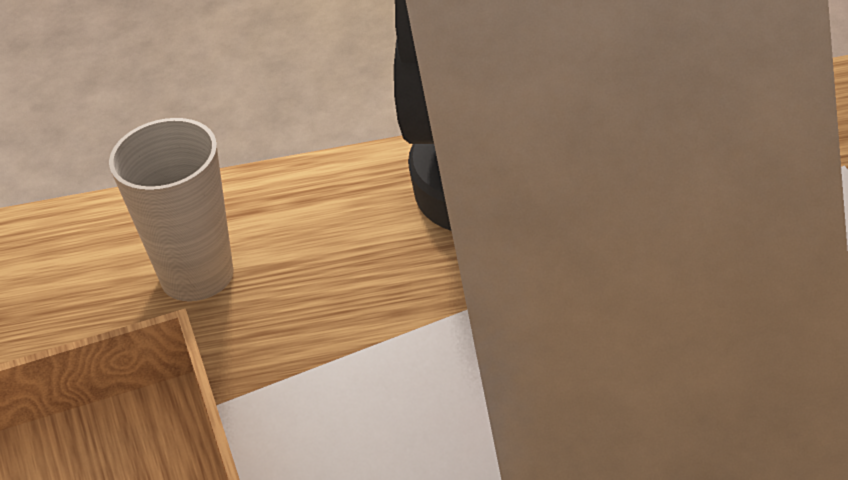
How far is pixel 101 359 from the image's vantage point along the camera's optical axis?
6.312ft

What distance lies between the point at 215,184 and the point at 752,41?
0.564 metres

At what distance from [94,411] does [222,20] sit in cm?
193.2

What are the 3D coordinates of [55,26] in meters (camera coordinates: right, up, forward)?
(-0.495, 0.287, 3.876)

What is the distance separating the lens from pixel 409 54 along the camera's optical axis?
194.8 centimetres

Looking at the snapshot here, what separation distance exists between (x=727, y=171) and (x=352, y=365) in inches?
17.92

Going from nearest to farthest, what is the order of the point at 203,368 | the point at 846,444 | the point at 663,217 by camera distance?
the point at 663,217, the point at 846,444, the point at 203,368

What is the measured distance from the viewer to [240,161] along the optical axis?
3.601 m

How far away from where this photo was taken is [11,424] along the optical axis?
1938 millimetres

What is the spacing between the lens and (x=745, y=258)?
1.592 metres

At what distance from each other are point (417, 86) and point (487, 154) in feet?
1.370

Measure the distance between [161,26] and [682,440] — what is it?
7.364ft

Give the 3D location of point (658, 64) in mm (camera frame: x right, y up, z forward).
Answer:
(122, 91, 1501)

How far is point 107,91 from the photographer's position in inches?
147.66

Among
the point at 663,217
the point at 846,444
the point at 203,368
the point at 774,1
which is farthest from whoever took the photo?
the point at 203,368

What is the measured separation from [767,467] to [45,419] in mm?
516

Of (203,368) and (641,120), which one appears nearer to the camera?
(641,120)

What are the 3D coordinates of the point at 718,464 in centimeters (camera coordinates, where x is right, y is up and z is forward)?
(17.4, -13.2, 170.1)

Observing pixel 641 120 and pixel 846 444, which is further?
pixel 846 444

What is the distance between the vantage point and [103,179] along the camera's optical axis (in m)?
3.617

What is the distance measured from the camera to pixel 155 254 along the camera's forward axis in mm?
1984

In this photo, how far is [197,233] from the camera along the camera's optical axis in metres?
1.965

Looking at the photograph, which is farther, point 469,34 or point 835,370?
point 835,370
